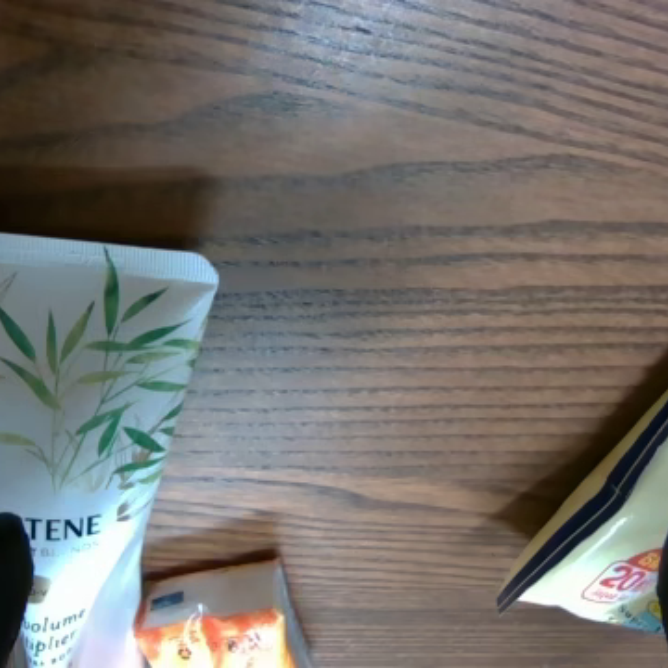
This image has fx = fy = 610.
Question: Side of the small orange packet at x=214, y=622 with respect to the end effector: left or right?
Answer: left

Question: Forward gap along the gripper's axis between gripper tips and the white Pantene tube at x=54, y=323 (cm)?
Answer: about 5.7 centimetres

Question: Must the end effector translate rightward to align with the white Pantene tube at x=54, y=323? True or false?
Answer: false

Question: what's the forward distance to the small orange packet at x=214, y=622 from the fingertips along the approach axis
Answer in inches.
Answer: about 2.7 inches

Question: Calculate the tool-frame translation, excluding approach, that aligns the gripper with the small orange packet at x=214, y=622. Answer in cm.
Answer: left: 4.0 centimetres, down: 10.4 centimetres

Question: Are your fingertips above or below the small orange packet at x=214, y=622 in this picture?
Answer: above

